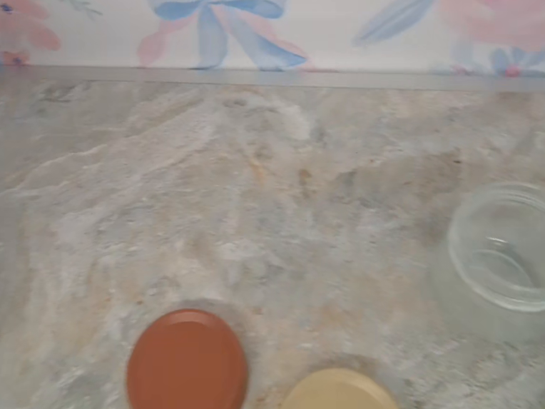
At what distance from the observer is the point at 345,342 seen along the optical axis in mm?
347

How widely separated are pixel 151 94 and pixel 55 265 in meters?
0.19

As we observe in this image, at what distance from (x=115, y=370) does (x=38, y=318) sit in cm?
8.0

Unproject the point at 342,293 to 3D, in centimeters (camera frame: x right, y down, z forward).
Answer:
(5.0, 6.2, 36.7)

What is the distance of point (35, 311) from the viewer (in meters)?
0.37

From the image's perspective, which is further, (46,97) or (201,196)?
(46,97)

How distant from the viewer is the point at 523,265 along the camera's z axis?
0.36 m

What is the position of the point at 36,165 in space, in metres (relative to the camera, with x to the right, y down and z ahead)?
(-0.235, -0.036, 0.456)

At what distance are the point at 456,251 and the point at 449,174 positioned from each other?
0.11 meters

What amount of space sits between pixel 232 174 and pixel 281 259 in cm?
9.2

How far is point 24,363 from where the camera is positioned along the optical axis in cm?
35.1

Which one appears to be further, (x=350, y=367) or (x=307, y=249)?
(x=307, y=249)

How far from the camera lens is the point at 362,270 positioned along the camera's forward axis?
0.38m

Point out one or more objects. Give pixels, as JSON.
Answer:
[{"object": "small clear glass jar", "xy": [514, 257]}]

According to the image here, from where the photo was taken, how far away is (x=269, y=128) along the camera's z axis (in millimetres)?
458

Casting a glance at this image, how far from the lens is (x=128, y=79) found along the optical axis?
512 millimetres

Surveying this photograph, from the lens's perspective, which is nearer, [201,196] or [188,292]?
[188,292]

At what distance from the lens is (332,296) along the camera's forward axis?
36.5 cm
